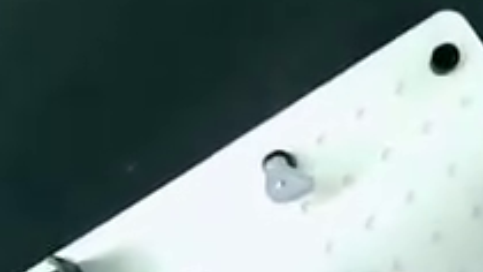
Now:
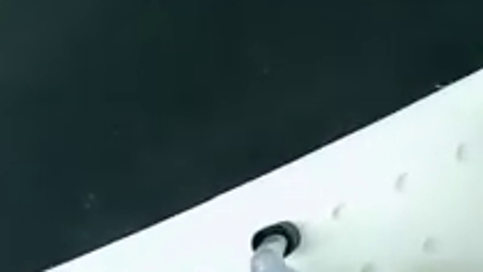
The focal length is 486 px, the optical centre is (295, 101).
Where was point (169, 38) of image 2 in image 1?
[180, 36]
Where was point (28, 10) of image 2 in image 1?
[61, 29]
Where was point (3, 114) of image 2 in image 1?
[47, 112]
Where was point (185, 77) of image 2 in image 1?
[195, 62]
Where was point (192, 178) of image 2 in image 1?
[208, 135]
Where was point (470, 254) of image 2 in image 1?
[416, 159]
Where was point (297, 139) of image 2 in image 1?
[283, 95]
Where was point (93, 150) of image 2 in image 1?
[128, 127]
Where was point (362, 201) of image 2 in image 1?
[333, 130]
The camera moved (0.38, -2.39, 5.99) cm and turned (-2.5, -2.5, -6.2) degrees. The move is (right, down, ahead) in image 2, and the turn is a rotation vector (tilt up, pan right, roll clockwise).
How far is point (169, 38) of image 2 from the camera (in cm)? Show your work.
In image 1: (180, 36)
Lens distortion: small
Corrected for the turn = (180, 36) rotated by (2.5, 2.5, 6.2) degrees = (210, 4)
Disparity in x = 210 - 169 = 41 px
Pixels from centre = 210 - 295 = -85 px
Depth = (focal length * move right - pixels from centre * move ahead) / disparity = (486 * 0.38 - (-85) * 5.99) / 41 = (184.68 - (-509.15)) / 41 = 693.83 / 41 = 16.9 cm
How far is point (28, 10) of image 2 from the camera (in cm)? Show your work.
In image 1: (61, 29)
Lens distortion: too large to triangulate
Depth ≈ 18.9 cm
